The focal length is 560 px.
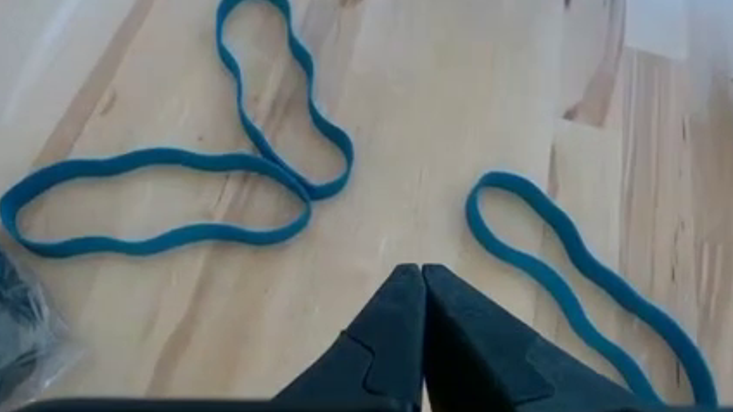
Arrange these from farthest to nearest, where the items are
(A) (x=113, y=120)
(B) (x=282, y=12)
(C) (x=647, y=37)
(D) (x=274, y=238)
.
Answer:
(C) (x=647, y=37)
(B) (x=282, y=12)
(A) (x=113, y=120)
(D) (x=274, y=238)

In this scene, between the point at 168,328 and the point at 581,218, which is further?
the point at 581,218

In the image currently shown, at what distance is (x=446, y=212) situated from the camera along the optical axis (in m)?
0.31

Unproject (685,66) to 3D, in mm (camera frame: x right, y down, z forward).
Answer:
(216, -94, 379)

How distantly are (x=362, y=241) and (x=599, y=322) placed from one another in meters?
0.13

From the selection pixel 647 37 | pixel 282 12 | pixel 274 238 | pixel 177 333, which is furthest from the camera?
pixel 647 37

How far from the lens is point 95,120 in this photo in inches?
12.28

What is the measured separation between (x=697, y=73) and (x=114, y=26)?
38.3 cm

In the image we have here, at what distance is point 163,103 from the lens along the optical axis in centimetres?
32.2

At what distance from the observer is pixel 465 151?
1.087ft

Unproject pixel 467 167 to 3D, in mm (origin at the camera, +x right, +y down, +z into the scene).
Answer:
(59, -23, 327)

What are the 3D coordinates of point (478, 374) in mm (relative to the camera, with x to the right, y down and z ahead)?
(13, 20, 66)

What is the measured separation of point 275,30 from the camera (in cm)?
35.3

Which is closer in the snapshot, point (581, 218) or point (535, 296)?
point (535, 296)

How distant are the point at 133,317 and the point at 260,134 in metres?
0.12

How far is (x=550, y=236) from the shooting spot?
1.031 ft

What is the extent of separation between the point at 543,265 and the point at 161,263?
0.654 ft

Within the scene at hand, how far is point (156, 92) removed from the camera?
32.4 centimetres

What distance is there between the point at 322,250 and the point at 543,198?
0.417 feet

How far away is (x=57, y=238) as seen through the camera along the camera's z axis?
282 mm

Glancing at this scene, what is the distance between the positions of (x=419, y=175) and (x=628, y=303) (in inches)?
5.14

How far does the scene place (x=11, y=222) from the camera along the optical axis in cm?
27.8
